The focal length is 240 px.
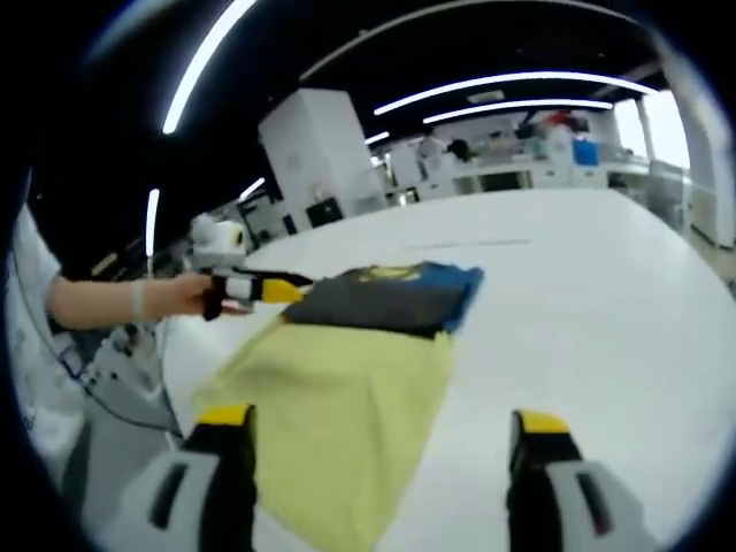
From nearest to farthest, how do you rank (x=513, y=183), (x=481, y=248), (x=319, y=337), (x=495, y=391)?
(x=495, y=391) < (x=319, y=337) < (x=481, y=248) < (x=513, y=183)

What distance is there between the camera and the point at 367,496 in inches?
5.24

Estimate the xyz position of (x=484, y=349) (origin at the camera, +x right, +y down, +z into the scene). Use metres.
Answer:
(0.109, 0.054, 0.229)

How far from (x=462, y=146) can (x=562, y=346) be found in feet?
18.500

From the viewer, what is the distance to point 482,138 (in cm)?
478.0

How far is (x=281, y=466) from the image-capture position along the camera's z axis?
0.559 ft

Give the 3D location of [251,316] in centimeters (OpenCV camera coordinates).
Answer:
(-30.9, 4.8, 52.5)

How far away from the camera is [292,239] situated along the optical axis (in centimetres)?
147.9

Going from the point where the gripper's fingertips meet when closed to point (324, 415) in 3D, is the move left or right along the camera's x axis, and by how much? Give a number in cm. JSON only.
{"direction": "left", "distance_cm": 6.6}

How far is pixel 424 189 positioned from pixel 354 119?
5.604 ft

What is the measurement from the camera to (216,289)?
27.9cm

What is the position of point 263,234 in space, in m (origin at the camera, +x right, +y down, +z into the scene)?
(-2.785, -1.524, 5.227)

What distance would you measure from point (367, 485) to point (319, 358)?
186 millimetres

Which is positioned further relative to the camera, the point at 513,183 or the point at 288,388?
the point at 513,183

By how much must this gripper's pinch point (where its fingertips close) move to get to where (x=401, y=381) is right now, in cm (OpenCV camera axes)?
(1.1, 2.8, 9.9)

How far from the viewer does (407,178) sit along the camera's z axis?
2.331 metres

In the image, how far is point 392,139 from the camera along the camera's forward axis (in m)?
5.005

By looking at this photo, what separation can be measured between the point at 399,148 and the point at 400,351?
2513 millimetres

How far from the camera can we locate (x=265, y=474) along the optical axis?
16.3cm

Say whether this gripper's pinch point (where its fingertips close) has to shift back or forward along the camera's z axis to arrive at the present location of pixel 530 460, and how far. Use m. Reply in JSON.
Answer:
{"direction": "back", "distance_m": 0.071}

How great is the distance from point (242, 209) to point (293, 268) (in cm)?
560.1

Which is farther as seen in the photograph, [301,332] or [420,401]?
[301,332]

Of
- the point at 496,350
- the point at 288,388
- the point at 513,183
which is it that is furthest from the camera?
the point at 513,183

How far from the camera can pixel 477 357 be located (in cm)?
22.3

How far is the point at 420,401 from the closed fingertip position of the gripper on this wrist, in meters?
0.086

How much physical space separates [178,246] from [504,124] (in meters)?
8.350

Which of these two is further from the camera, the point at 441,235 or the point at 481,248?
the point at 441,235
